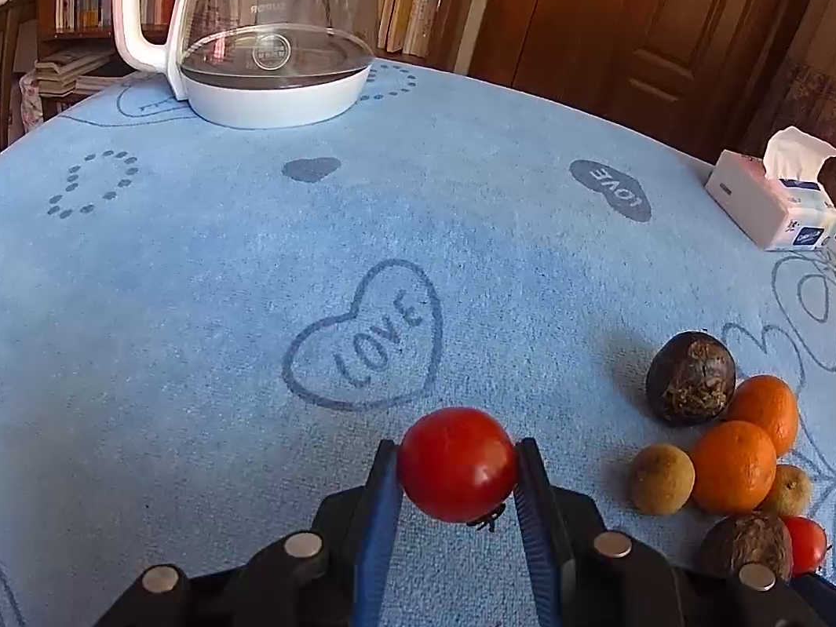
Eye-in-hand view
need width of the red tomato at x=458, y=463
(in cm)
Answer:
Side to side, the width of the red tomato at x=458, y=463 is about 2.9 centimeters.
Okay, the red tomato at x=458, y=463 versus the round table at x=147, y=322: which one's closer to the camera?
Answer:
When the red tomato at x=458, y=463 and the round table at x=147, y=322 are compared by distance to the camera, the closer is the red tomato.
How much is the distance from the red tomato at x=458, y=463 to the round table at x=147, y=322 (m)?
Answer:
Between the red tomato at x=458, y=463 and the round table at x=147, y=322, the distance is 0.139 meters.
